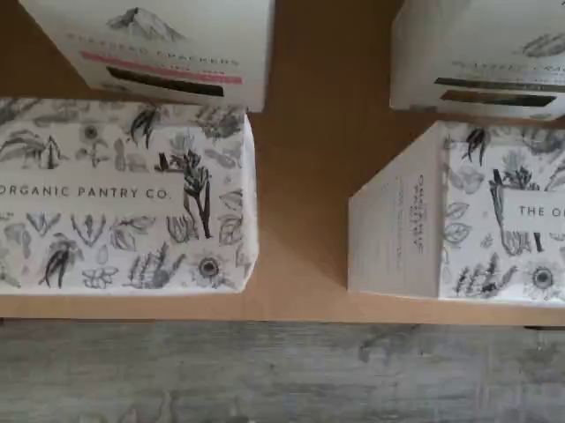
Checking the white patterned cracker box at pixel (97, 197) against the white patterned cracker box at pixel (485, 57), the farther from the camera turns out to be the white patterned cracker box at pixel (485, 57).
